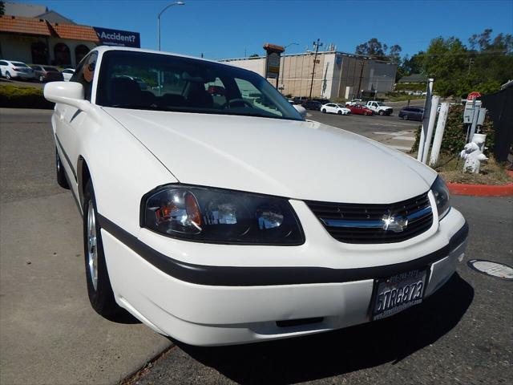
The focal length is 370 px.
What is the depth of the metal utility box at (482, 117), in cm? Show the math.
Opposite edges: (483, 107), (479, 125)
Physical size ≈ 33.6 cm
Size in pixels = √((483 − 479)² + (125 − 107)²) = 18 px
Distance = focal length × physical size / size in pixels = 370 × 33.6 / 18 = 690.7 cm
